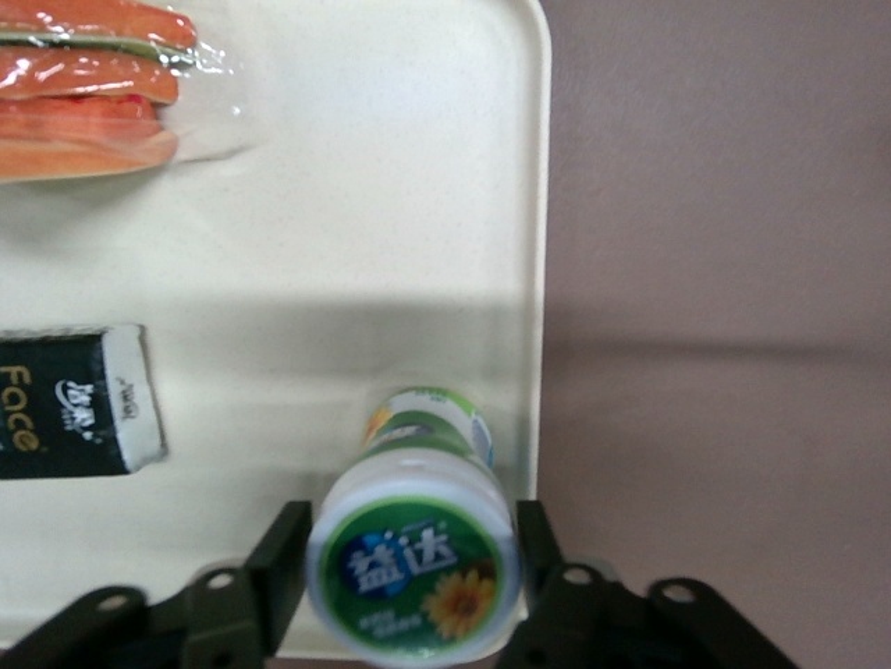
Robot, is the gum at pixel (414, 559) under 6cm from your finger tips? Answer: yes
